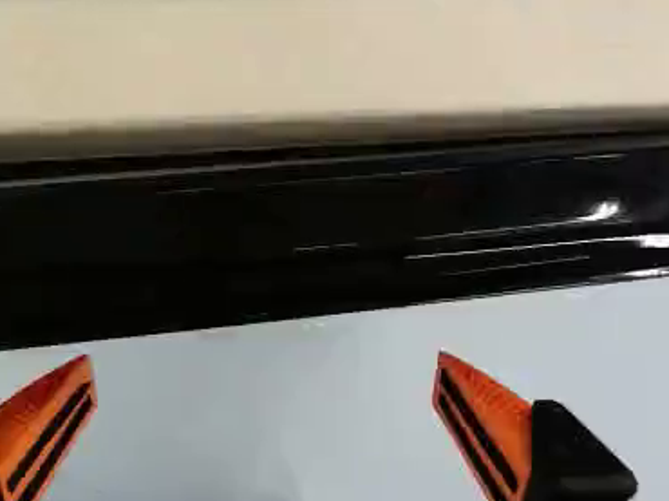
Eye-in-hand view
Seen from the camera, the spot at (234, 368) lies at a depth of 87.2 centimetres.
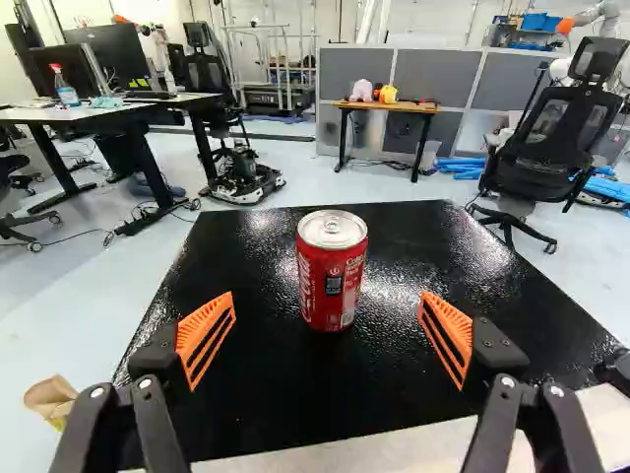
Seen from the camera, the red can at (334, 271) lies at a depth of 18.2 centimetres.
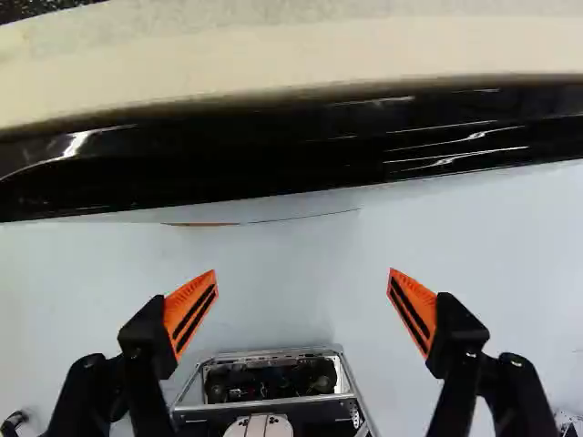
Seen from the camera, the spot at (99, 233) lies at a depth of 86.7 centimetres.
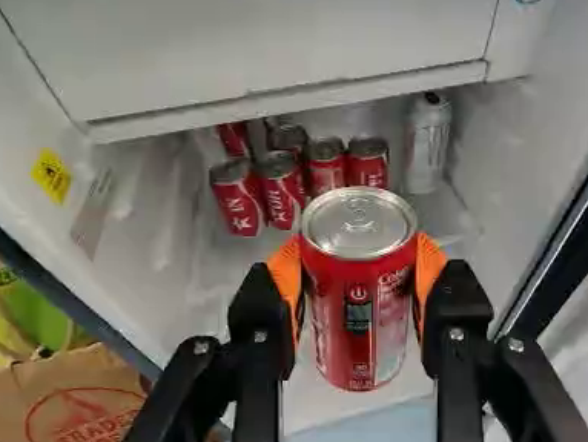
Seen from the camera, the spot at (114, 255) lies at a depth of 33.7 centimetres.
